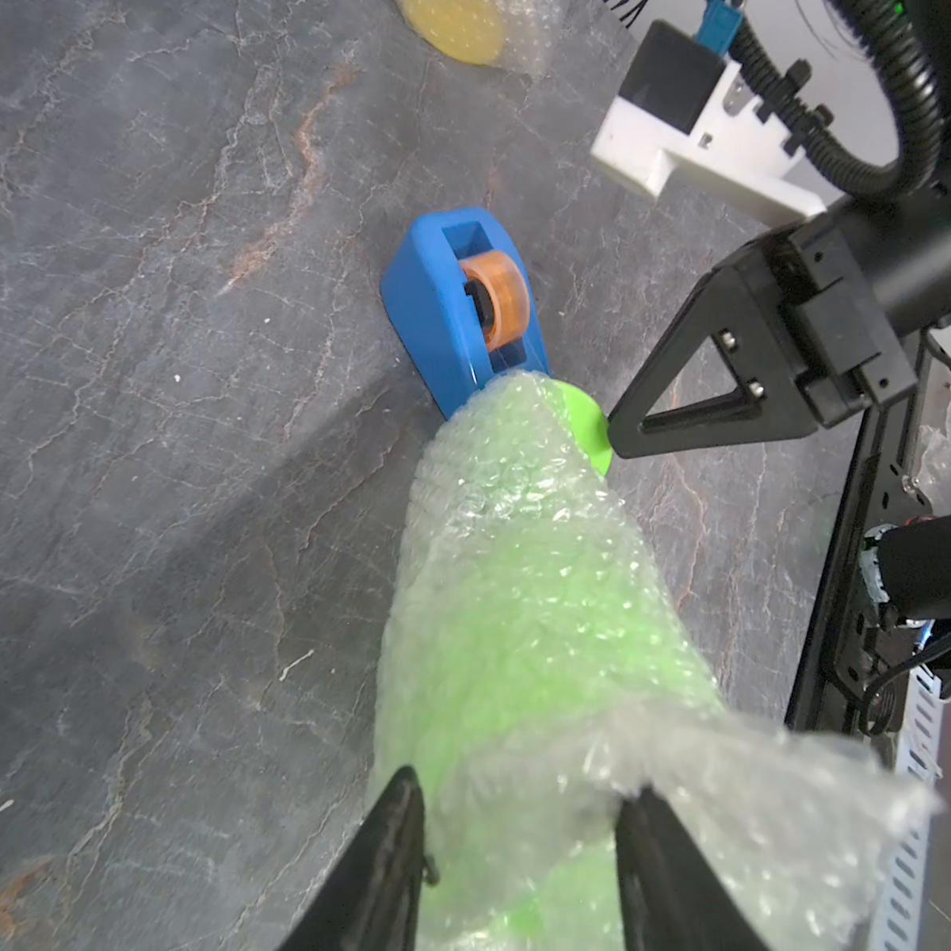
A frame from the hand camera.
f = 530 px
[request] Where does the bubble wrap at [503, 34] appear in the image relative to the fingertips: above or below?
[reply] above
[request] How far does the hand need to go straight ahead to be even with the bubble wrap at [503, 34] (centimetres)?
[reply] 36
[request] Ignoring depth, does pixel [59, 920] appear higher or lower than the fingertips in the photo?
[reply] lower
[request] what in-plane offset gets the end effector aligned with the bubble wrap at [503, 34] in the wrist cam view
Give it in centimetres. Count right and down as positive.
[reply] (-1, -17)
